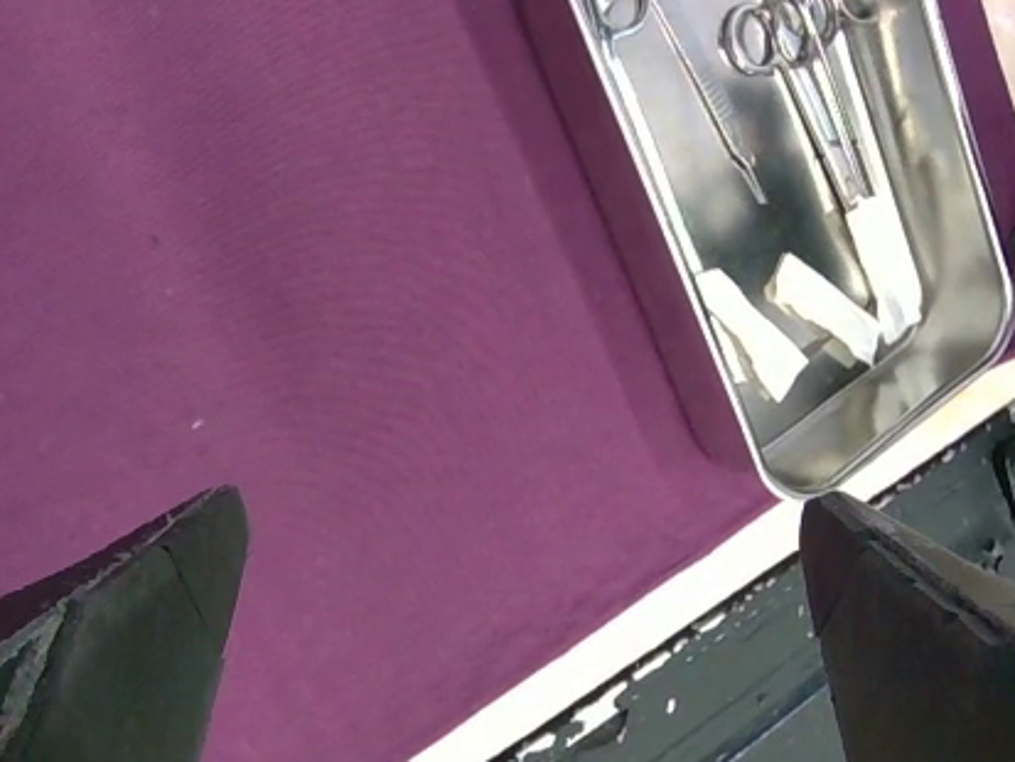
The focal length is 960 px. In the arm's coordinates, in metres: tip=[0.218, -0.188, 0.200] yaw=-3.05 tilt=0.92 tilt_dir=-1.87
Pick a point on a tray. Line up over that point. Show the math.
Tray: pixel (949, 293)
Spot straight below the gripper: (277, 431)
Gap right in the picture ~ 0.306 m
Gap up in the picture ~ 0.054 m
Picture right, in the arm's axes = (cos(yaw), sin(yaw)) = (cos(-3.05), sin(-3.05)) = (-0.996, -0.091)
Picture up, in the arm's axes = (-sin(yaw), cos(yaw)) = (0.091, -0.996)
Move = gap right * picture right + gap up * picture up = 0.306 * (-0.996, -0.091) + 0.054 * (0.091, -0.996) = (-0.300, -0.082) m
New position = tip + move = (0.218, -0.188) + (-0.300, -0.082) = (-0.082, -0.270) m
Length of the move = sqrt((-0.300)**2 + (-0.082)**2) = 0.311 m
Lined up to begin with (within 0.02 m)? 0.311 >= 0.02, so no
